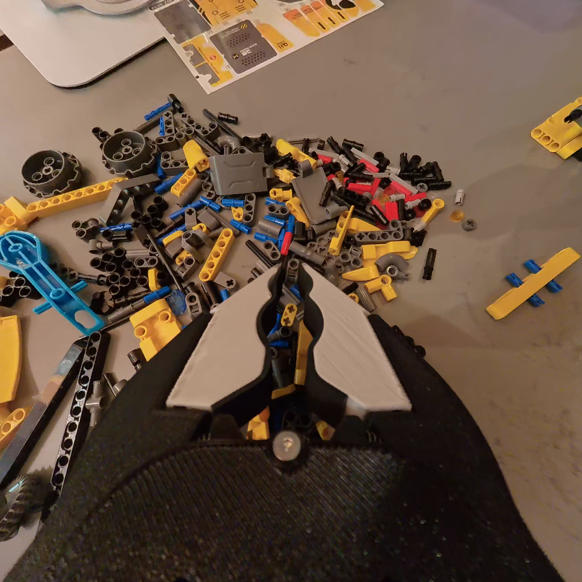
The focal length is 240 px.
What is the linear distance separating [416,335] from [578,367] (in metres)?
0.093

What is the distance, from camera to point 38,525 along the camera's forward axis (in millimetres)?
122

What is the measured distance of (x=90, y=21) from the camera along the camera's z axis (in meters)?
0.230

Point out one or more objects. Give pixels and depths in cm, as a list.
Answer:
- grey table (472,188): 17.7 cm
- yellow sub-assembly (557,135): 17.8 cm

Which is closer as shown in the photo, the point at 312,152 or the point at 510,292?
the point at 510,292

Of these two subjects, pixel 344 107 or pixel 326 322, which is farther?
pixel 344 107

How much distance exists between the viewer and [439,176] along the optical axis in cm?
17.4

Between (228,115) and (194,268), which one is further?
(228,115)

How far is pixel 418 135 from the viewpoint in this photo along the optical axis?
0.191 m

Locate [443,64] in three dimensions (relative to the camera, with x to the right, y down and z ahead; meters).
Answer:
(0.132, -0.195, 0.211)

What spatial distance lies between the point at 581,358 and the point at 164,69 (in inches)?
14.83

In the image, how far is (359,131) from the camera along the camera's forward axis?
0.194m

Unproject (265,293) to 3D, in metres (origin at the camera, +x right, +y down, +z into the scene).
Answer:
(-0.011, 0.001, 0.106)

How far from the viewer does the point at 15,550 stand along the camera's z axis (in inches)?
4.90

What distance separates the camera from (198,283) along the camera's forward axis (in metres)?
0.161

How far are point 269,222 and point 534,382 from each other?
0.186m

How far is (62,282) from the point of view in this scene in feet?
0.481

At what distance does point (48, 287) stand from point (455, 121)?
12.27 inches
